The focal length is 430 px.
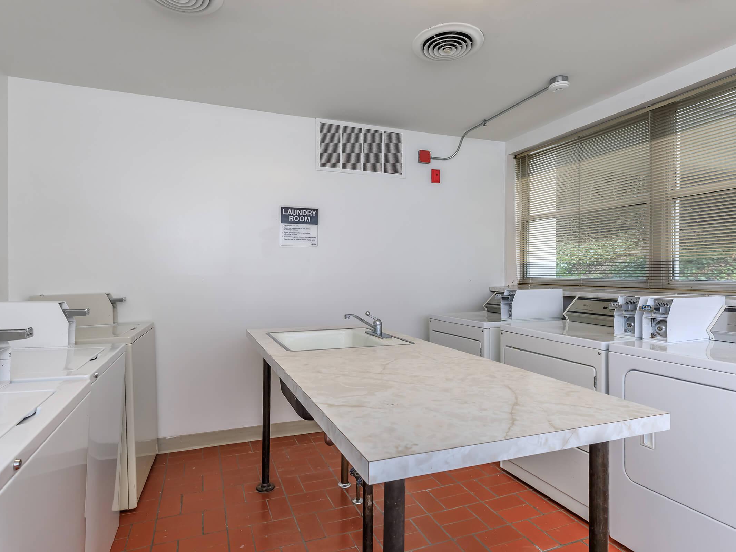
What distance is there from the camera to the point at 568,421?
40.9 inches

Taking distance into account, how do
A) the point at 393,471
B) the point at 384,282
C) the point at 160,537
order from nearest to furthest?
the point at 393,471 < the point at 160,537 < the point at 384,282

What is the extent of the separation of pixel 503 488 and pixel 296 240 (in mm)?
2263

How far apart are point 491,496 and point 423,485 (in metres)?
0.40

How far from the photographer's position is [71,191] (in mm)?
2884

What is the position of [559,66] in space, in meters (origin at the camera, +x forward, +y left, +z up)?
(2.63, -1.17, 1.29)

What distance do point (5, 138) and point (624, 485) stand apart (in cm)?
409

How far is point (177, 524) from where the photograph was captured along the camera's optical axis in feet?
7.10

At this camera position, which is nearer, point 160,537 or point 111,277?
point 160,537

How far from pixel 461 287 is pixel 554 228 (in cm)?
95

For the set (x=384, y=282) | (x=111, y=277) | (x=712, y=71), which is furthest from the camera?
(x=384, y=282)

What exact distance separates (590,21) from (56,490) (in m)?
2.90

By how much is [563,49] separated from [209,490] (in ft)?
10.8

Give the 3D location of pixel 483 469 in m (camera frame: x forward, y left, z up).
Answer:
(2.85, -0.77, -1.29)

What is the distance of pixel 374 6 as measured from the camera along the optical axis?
2.03 m

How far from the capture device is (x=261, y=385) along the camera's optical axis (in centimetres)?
331

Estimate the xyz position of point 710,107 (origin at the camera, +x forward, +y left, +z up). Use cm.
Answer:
(257, -204, 101)

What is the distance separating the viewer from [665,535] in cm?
185

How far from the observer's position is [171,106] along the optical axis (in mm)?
3108

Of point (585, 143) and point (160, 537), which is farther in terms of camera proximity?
point (585, 143)

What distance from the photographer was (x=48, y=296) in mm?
2776

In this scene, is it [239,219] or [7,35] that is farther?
[239,219]

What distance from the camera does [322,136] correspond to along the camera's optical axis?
137 inches
